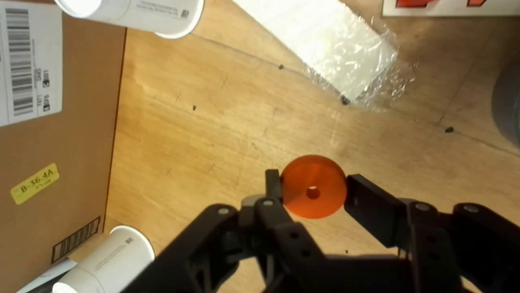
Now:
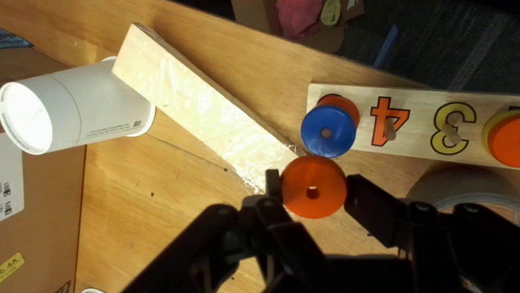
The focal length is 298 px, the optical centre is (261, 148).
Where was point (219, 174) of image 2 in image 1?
[273, 74]
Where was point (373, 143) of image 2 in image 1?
[469, 3]
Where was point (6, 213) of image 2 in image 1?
[44, 109]
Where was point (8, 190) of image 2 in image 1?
[47, 81]
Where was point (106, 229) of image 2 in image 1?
[141, 155]
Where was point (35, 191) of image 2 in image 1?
[73, 93]
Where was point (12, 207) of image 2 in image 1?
[50, 104]
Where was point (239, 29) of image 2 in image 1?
out of view
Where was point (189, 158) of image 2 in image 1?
[239, 58]
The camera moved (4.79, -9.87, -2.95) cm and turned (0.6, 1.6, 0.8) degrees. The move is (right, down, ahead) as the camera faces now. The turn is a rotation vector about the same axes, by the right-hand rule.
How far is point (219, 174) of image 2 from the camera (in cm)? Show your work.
Match in image 1: (273, 74)
Lens distortion: small
With the camera's turn undone = (273, 74) rotated by (-0.6, -1.6, -0.8) degrees = (264, 77)
Shift in y = 77 - 174 = -97 px
Pixels from centre = 77 - 148 = -71 px
Depth = (focal length * move down - pixels from centre * move ahead) / shift = (298 * (-9.87) - (-71) * (-2.95)) / (-97) = (-2941.26 - 209.45) / (-97) = -3150.71 / (-97) = 32.5 cm
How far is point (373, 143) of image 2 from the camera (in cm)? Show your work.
Match in image 1: (469, 3)
Lens distortion: small
With the camera's turn undone = (469, 3) rotated by (-0.6, -1.6, -0.8) degrees = (454, 7)
Shift in y = 7 - 143 = -136 px
Pixels from centre = 7 - 148 = -141 px
Depth = (focal length * move down - pixels from centre * move ahead) / shift = (298 * (-9.87) - (-141) * (-2.95)) / (-136) = (-2941.26 - 415.95) / (-136) = -3357.21 / (-136) = 24.7 cm
